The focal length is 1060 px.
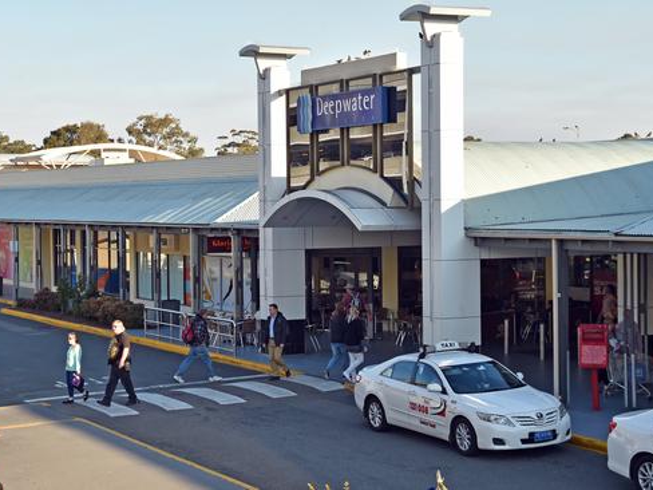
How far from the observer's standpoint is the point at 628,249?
17586 millimetres

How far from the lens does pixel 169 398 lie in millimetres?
20866

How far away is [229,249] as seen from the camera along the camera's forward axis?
31768 mm

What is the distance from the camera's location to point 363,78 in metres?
23.9

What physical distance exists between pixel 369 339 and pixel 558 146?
711cm

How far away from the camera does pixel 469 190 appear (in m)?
22.5

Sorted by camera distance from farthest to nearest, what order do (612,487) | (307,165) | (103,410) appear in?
(307,165) > (103,410) > (612,487)

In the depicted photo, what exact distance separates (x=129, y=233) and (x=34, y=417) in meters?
21.3

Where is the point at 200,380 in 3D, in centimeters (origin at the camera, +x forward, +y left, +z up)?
(2303, 275, -295)

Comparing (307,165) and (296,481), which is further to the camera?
(307,165)

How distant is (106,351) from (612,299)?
13431mm

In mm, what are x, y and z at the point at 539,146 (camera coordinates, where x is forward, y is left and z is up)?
(26854, -5350, 2467)

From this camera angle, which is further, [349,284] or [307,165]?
[349,284]

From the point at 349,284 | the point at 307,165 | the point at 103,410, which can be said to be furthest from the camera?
the point at 349,284

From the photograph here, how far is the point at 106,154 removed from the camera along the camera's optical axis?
64.0 meters

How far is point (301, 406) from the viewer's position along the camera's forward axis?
1979cm

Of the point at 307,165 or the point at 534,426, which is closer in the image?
the point at 534,426

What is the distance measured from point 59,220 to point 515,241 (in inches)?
876

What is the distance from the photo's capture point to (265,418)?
18.7 meters

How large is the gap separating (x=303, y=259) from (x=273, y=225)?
4.81 ft

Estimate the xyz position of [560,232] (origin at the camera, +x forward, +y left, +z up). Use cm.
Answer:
(1868, -407, 22)

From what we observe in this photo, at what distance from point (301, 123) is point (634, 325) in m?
9.52

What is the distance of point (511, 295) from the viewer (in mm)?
29079
